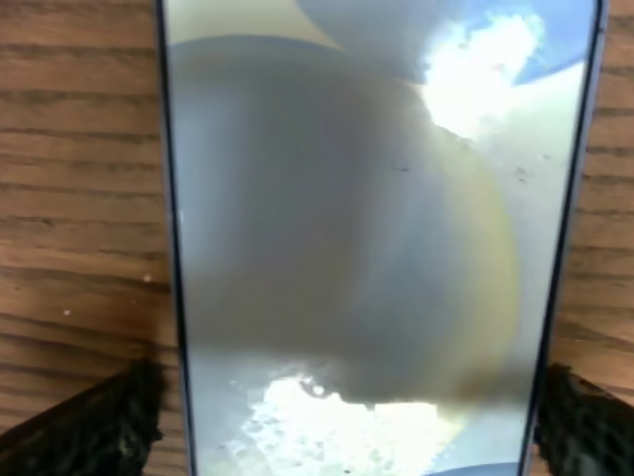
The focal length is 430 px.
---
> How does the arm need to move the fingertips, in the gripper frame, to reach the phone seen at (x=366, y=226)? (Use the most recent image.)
Shift 0.003 meters right, 0.038 meters up and 0.004 meters forward.
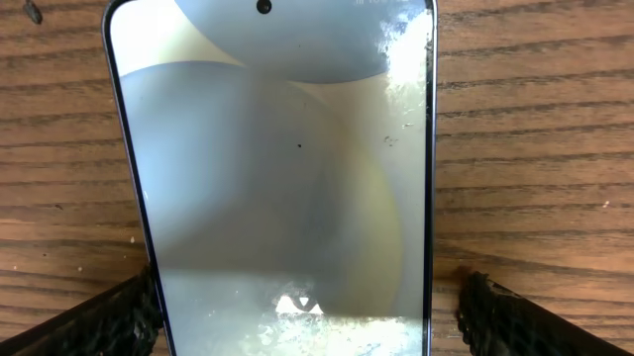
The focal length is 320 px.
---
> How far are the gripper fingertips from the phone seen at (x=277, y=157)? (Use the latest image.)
0.042 meters.
